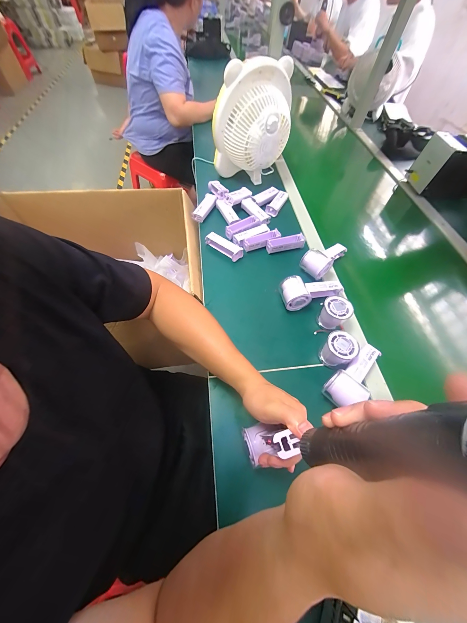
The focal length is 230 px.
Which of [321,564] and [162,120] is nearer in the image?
[321,564]

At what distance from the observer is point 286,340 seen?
49.0 cm

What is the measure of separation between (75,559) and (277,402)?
0.788 ft

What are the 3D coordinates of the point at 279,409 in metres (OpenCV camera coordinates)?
(0.056, 0.119, 0.281)

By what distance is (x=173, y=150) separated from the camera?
1.235 m

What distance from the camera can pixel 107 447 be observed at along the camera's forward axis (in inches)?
11.41

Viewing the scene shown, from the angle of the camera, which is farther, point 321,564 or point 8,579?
point 8,579

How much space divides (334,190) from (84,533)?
1.572 metres

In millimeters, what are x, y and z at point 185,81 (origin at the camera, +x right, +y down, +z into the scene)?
(-211, -1002, 1008)

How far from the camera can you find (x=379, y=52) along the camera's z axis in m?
1.030

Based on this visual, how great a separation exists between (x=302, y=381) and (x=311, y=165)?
145.8 cm

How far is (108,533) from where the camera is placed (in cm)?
25.4

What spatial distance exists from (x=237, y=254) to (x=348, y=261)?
790 mm

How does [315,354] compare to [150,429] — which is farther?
[315,354]

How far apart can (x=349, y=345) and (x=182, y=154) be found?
50.88 inches

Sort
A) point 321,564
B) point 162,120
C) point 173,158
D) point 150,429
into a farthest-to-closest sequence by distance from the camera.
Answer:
point 173,158, point 162,120, point 150,429, point 321,564

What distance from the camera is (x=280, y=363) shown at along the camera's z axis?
1.513 feet

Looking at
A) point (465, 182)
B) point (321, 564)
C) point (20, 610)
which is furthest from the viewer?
point (465, 182)

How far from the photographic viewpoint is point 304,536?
122 millimetres

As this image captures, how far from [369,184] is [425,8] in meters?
1.144

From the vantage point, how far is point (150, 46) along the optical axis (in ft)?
2.988

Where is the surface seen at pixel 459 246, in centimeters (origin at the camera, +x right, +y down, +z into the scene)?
(68.1, -19.7, 69.7)

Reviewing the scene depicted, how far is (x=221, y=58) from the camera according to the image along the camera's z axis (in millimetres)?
1587
